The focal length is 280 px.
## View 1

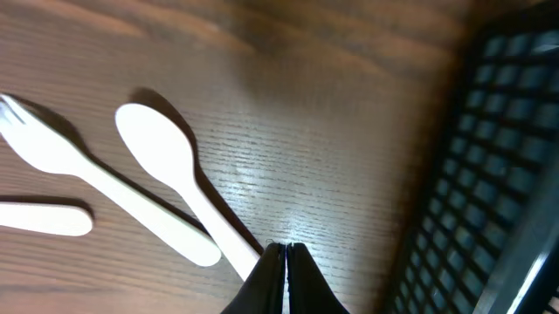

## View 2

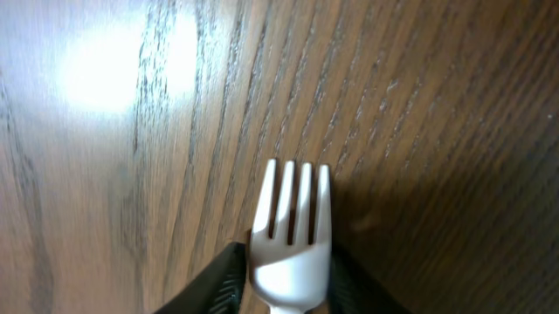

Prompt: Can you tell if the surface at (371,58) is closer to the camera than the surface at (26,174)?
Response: Yes

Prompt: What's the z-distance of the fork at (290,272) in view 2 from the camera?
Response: About 8.5 cm from the camera.

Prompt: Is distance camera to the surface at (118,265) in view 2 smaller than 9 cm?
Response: No

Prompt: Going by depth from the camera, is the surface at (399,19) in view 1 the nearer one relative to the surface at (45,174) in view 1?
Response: Yes

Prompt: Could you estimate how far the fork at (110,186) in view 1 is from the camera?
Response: About 17.9 cm.

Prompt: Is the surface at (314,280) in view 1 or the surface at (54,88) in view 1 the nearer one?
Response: The surface at (314,280) in view 1 is closer.

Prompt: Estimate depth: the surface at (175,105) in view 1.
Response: 16.6 cm or so.

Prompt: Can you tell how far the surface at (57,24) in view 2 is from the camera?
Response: Somewhere near 8.0 cm.

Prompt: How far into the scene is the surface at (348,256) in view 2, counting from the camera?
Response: Estimated at 7.9 cm.

